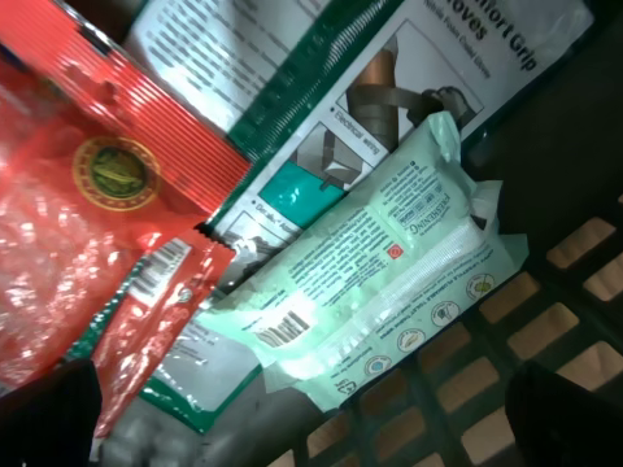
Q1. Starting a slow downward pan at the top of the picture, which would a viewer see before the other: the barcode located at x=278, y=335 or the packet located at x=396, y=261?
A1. the packet

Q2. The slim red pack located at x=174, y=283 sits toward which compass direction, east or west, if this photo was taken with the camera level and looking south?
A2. east

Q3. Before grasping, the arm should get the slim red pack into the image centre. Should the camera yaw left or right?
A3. left

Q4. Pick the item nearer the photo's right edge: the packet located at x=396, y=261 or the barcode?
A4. the packet

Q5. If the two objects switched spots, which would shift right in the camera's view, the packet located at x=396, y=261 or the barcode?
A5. the barcode

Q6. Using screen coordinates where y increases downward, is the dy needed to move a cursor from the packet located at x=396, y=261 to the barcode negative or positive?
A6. positive

